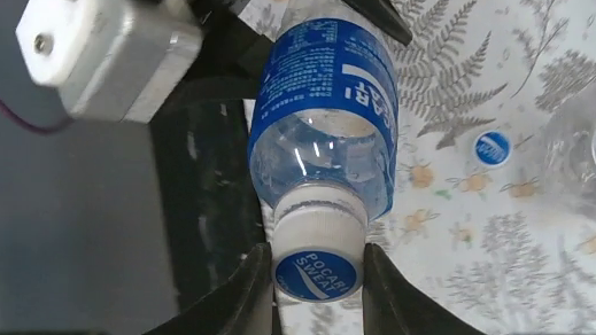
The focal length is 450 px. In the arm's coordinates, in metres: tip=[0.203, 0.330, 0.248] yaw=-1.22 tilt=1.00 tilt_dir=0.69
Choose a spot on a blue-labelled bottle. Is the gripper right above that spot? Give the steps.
Blue-labelled bottle: pixel (323, 125)
Where the gripper would land: (321, 254)
Gap right in the picture ≈ 0.001 m
Gap up in the picture ≈ 0.042 m
Picture right, in the arm's axes = (cos(yaw), sin(yaw)) = (cos(-1.22), sin(-1.22)) = (0.344, -0.939)
Picture up, in the arm's axes = (-sin(yaw), cos(yaw)) = (0.939, 0.344)
Move = gap right * picture right + gap up * picture up = 0.001 * (0.344, -0.939) + 0.042 * (0.939, 0.344) = (0.040, 0.014) m
Goal = tip + move = (0.203, 0.330) + (0.040, 0.014) = (0.243, 0.344) m
Distance to move = sqrt(0.040^2 + 0.014^2) = 0.042 m
Lined up (within 0.02 m)? 0.042 >= 0.02, so no
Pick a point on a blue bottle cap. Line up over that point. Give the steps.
Blue bottle cap: pixel (492, 146)
Where the gripper would land: (321, 254)
Gap right in the picture ≈ 0.027 m
Gap up in the picture ≈ 0.064 m
Picture right, in the arm's axes = (cos(yaw), sin(yaw)) = (cos(-1.22), sin(-1.22)) = (0.344, -0.939)
Picture up, in the arm's axes = (-sin(yaw), cos(yaw)) = (0.939, 0.344)
Move = gap right * picture right + gap up * picture up = 0.027 * (0.344, -0.939) + 0.064 * (0.939, 0.344) = (0.069, -0.003) m
Goal = tip + move = (0.203, 0.330) + (0.069, -0.003) = (0.272, 0.327) m
Distance to move = sqrt(0.069^2 + (-0.003)^2) = 0.069 m
Lined up to begin with (within 0.02 m)? 0.069 >= 0.02, so no
